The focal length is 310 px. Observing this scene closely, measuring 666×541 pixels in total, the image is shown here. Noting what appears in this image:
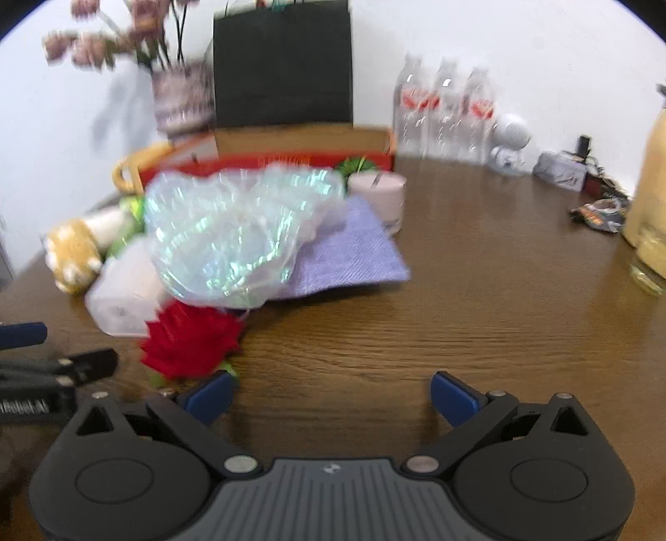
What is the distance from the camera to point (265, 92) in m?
0.443

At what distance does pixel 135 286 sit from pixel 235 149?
42.1 cm

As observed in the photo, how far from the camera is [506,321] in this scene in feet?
0.649

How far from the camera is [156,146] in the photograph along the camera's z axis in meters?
0.472

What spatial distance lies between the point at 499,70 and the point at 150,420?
0.742 m

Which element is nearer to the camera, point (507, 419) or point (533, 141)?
point (507, 419)

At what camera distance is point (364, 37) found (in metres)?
0.444

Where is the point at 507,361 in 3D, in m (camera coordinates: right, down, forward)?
(0.109, 0.039, 0.170)

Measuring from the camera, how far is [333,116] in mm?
462

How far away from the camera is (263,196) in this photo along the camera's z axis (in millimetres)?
180

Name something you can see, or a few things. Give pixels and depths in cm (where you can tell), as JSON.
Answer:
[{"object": "yellow jug", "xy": [654, 178]}, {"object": "pink candle jar", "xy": [381, 193], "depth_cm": 26.1}, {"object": "iridescent plastic wrap", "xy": [233, 232], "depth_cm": 16.1}, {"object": "wrapper", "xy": [600, 214]}, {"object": "red open box", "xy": [266, 160]}, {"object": "yellow-and-white plush toy", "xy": [72, 254], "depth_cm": 21.1}]

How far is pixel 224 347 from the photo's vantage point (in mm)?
163

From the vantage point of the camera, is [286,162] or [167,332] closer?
[167,332]

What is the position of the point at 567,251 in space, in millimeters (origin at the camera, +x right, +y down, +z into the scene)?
(271, -56, 281)

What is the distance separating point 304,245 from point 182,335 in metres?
0.103

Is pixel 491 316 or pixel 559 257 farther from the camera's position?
pixel 559 257

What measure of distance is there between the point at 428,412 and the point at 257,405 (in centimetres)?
9.0

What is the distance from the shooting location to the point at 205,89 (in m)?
0.469
